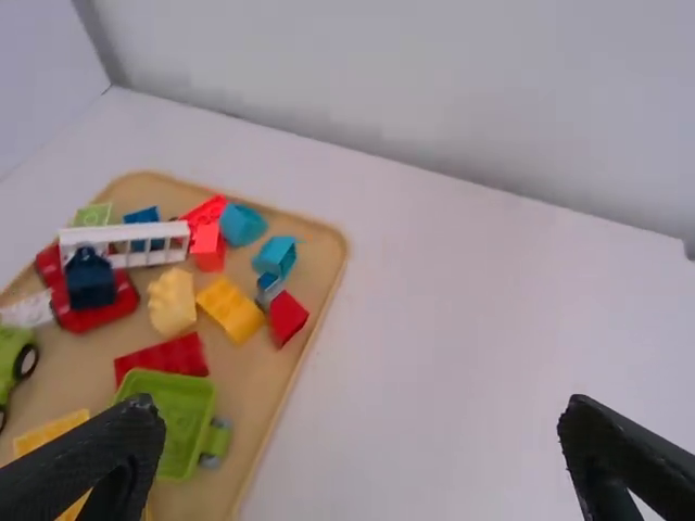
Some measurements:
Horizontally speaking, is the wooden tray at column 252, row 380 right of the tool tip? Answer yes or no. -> no
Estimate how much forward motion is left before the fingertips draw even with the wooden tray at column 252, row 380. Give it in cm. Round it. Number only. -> 20
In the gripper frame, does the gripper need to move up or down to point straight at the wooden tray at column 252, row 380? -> down
